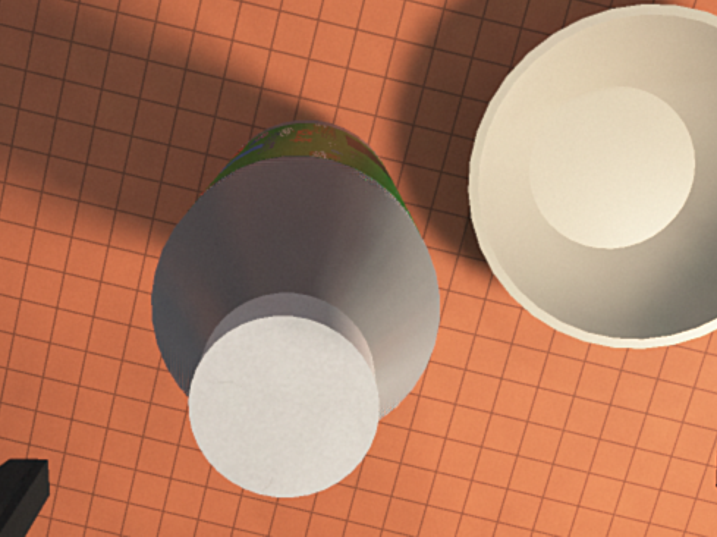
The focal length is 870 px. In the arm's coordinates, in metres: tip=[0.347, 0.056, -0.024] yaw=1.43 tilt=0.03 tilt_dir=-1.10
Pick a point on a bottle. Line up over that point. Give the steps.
Bottle: at (295, 351)
Where the gripper would land: (369, 386)
Gap right in the image ≈ -0.013 m
Gap up in the image ≈ 0.015 m
Image right, in the arm's axes = (cos(yaw), sin(yaw)) = (cos(1.43), sin(1.43)) = (0.140, 0.990)
Image up, in the arm's axes = (-sin(yaw), cos(yaw)) = (-0.990, 0.140)
Move = gap right × image right + gap up × image up = -0.013 × (0.140, 0.990) + 0.015 × (-0.990, 0.140) = (-0.017, -0.011) m
Target = tip + move = (0.347, 0.056) + (-0.017, -0.011) = (0.330, 0.045) m
Distance to move = √((-0.017)² + (-0.011)²) = 0.02025 m
Lined up before the move (within 0.02 m)? 0.02025 ≥ 0.02, so no
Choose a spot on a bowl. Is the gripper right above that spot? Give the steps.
Bowl: at (629, 176)
Where the gripper would land: (369, 386)
Gap right in the image ≈ 0.096 m
Gap up in the image ≈ 0.017 m
Image right, in the arm's axes = (cos(yaw), sin(yaw)) = (cos(1.43), sin(1.43)) = (0.140, 0.990)
Image up, in the arm's axes = (-sin(yaw), cos(yaw)) = (-0.990, 0.140)
Move = gap right × image right + gap up × image up = 0.096 × (0.140, 0.990) + 0.017 × (-0.990, 0.140) = (-0.003, 0.097) m
Target = tip + move = (0.347, 0.056) + (-0.003, 0.097) = (0.344, 0.153) m
Distance to move = √((-0.003)² + 0.097²) = 0.097 m
Lined up (within 0.02 m)? 0.097 ≥ 0.02, so no
